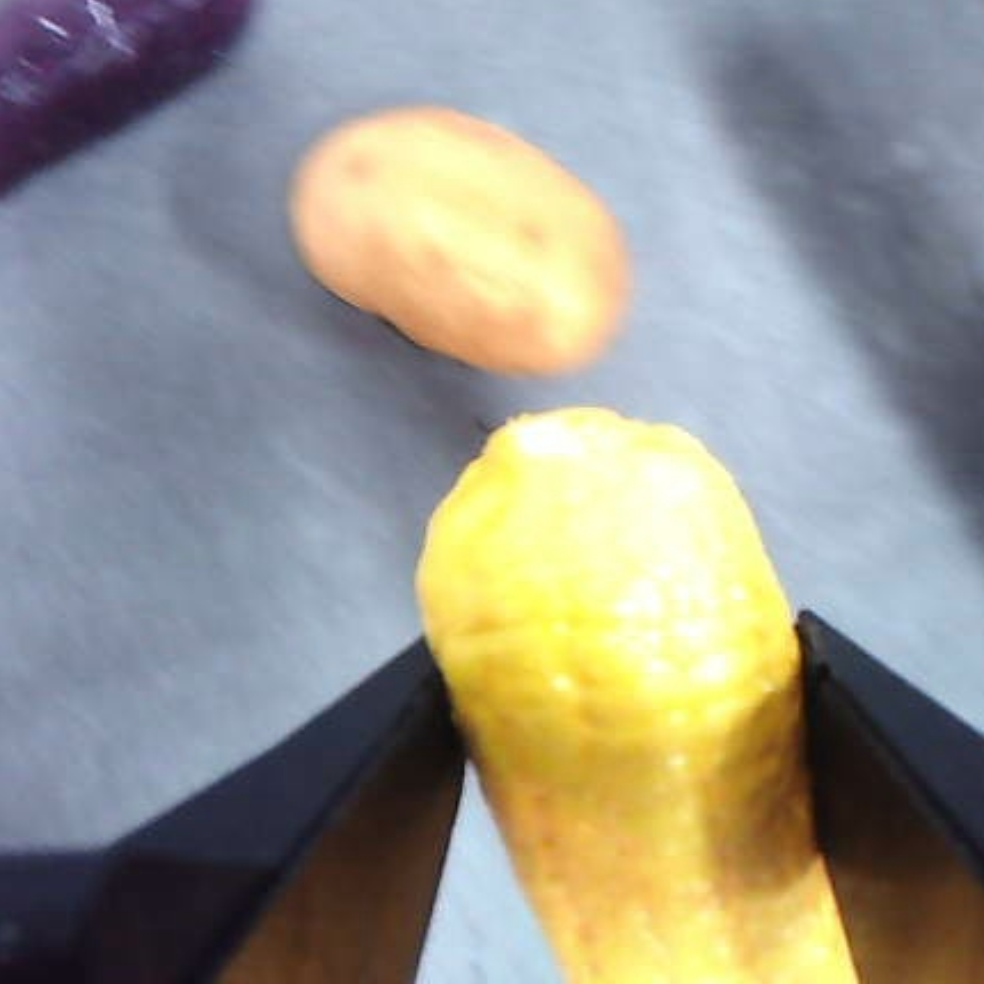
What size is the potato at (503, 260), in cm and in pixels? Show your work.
Real size ≈ 9.3 cm
Opposite edges: (309, 149), (615, 324)
Apparent size = √((615 − 309)² + (324 − 149)²) = 353 px
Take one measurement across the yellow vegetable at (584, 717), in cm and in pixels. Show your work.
Real size ≈ 4.2 cm
Opposite edges: (468, 738), (799, 679)
Apparent size = √((799 − 468)² + (738 − 679)²) = 336 px
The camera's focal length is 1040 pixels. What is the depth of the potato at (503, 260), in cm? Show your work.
Distance from the camera = focal length × real size / apparent size = 1040 × 9.3 / 353 = 27.4 cm
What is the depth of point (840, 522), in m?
0.333
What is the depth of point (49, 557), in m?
0.257
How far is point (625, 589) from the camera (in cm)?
11.8
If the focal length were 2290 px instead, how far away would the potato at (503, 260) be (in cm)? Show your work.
Distance from the camera = focal length × real size / apparent size = 2290 × 9.3 / 353 = 60.3 cm
